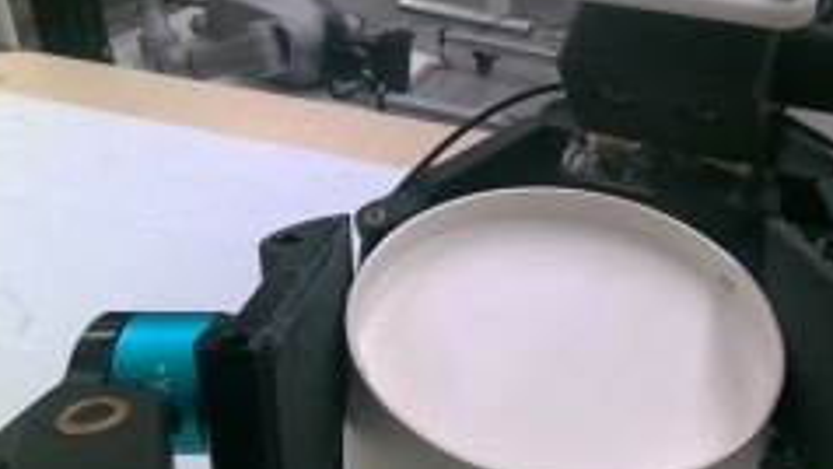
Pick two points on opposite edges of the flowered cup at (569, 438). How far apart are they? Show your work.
Physical size: about 4.7 cm
Endpoints: (347, 432), (763, 445)
Size in the image = sqrt((763 - 347)^2 + (445 - 432)^2) = 416 px
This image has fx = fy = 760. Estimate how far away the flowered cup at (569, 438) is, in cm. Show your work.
Distance from the camera = focal length * physical size / size in the image = 760 * 4.7 / 416 = 8.6 cm
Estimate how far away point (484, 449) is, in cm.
8.0
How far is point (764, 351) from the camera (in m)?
0.092
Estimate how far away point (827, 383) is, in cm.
8.7
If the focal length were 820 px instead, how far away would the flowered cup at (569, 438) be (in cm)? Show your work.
Distance from the camera = focal length * physical size / size in the image = 820 * 4.7 / 416 = 9.3 cm
